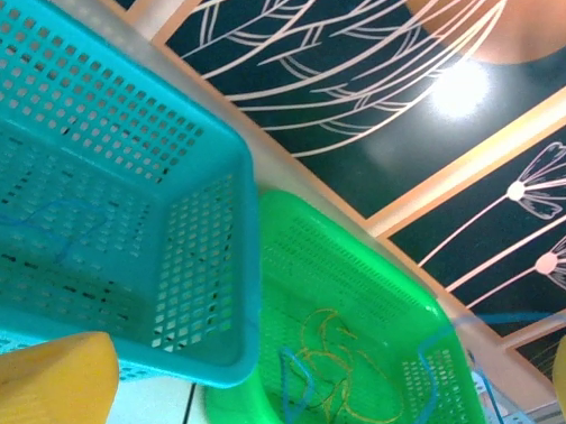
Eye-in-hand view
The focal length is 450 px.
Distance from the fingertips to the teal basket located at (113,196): 38.6 cm.
